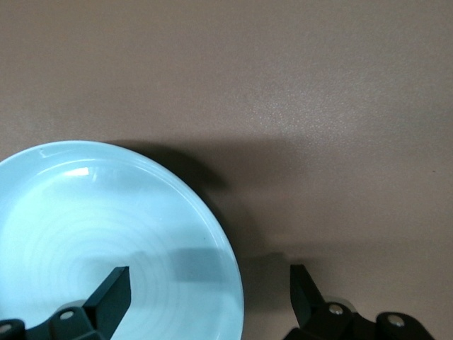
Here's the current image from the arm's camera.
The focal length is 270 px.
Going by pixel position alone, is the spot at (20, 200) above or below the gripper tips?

Above.

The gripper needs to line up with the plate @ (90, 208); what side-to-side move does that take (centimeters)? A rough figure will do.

left: 8

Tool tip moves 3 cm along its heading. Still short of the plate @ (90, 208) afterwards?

No.

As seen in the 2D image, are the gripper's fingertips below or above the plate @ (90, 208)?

Below.

